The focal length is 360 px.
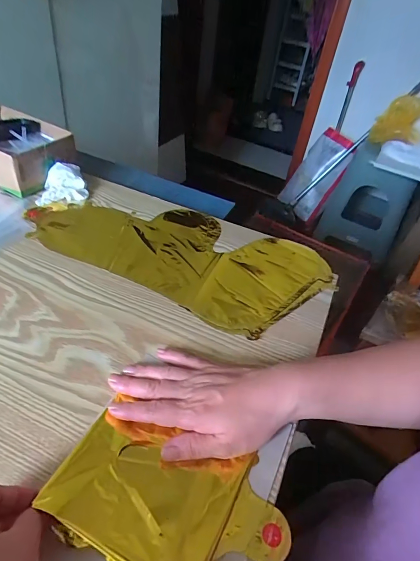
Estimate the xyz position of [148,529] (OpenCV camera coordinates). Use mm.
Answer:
(-45, 181, 264)

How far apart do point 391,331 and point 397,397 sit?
0.555 metres

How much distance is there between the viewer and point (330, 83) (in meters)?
2.509

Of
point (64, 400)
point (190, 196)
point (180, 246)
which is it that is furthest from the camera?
point (190, 196)

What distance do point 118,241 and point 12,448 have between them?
293 mm

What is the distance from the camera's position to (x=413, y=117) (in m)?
2.169

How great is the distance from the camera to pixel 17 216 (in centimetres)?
55.0

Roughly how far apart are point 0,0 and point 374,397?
105.6 centimetres

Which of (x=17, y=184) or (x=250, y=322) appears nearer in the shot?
(x=250, y=322)

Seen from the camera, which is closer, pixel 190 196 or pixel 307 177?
pixel 190 196

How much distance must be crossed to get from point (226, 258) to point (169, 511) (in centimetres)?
33.0

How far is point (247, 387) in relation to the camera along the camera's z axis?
318 mm

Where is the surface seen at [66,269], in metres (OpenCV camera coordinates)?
(-0.190, -0.015, 0.478)

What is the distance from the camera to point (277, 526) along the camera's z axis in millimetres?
282

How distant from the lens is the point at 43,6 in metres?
0.797

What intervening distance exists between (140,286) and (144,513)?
259mm

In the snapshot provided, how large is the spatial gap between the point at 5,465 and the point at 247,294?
30.9 cm

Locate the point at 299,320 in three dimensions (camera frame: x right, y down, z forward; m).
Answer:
(0.113, 0.050, 0.454)

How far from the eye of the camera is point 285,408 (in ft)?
1.017

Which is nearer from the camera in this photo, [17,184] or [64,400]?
[64,400]

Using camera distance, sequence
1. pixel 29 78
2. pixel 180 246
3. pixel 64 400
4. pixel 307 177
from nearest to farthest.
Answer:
pixel 64 400 < pixel 180 246 < pixel 29 78 < pixel 307 177

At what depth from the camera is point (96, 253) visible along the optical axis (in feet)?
1.657

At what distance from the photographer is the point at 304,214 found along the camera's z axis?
213.3 cm
